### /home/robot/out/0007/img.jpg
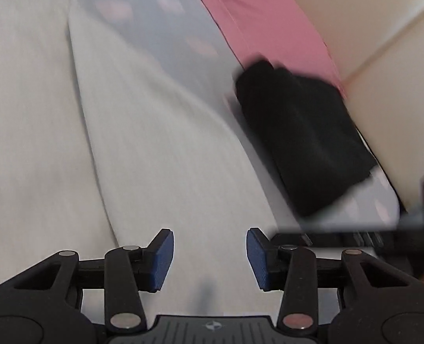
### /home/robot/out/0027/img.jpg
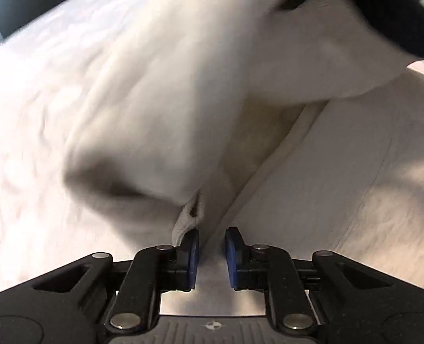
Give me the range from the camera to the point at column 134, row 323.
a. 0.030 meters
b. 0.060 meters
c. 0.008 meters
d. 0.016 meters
b
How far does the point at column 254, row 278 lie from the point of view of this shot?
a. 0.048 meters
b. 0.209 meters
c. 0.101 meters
c
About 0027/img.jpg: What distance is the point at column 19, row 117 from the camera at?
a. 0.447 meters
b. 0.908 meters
a
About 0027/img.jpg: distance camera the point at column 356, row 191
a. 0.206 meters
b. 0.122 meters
a
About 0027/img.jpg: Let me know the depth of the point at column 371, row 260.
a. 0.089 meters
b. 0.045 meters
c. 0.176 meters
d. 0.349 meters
c
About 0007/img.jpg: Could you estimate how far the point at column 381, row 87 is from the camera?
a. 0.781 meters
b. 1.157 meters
a
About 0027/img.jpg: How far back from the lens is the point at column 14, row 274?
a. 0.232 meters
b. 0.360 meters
a
